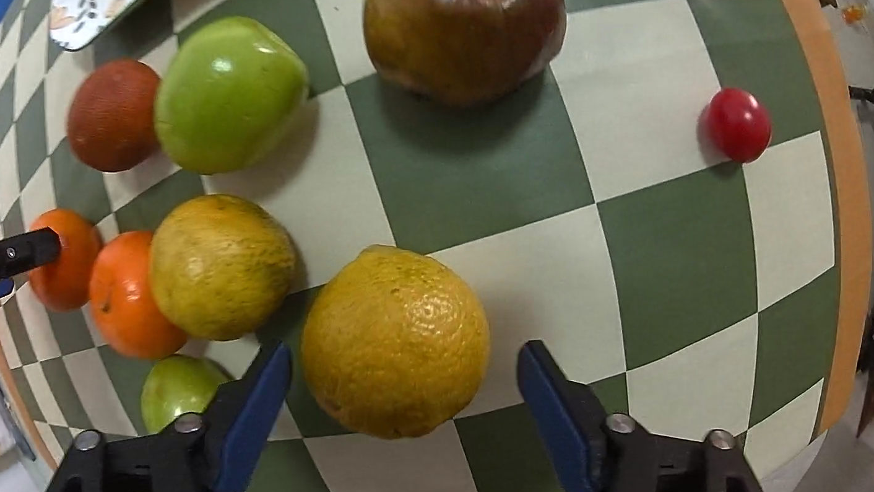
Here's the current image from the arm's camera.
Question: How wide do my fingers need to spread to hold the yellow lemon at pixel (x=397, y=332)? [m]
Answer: About 0.058 m

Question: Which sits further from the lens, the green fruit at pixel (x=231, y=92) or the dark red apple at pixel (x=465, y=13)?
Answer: The green fruit

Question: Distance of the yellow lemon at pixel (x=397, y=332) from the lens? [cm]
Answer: About 10.0 cm

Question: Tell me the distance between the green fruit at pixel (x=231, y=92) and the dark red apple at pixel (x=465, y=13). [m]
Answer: About 0.075 m

